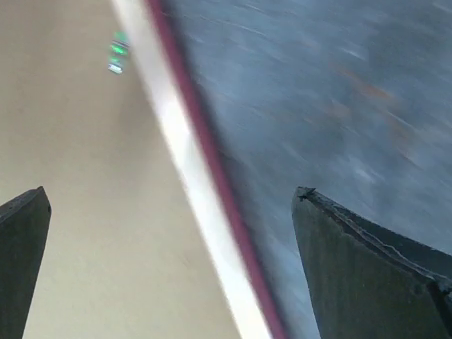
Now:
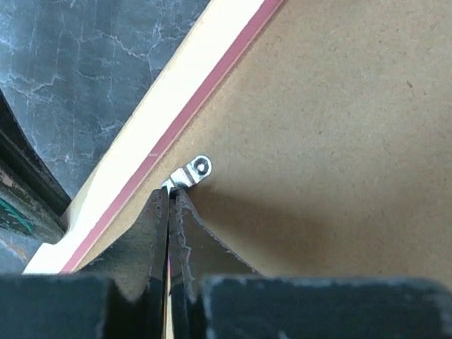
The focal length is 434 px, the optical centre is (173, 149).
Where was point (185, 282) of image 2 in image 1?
on the gripper
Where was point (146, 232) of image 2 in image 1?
on the gripper
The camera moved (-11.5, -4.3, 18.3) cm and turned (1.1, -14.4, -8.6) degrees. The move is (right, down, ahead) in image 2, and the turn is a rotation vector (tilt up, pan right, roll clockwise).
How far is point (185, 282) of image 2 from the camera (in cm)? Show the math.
In image 1: it moves with the camera, so can't triangulate
Depth by eye ≈ 7.2 cm
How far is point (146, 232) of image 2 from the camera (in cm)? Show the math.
In image 1: it moves with the camera, so can't triangulate
Depth by eye ≈ 10.0 cm
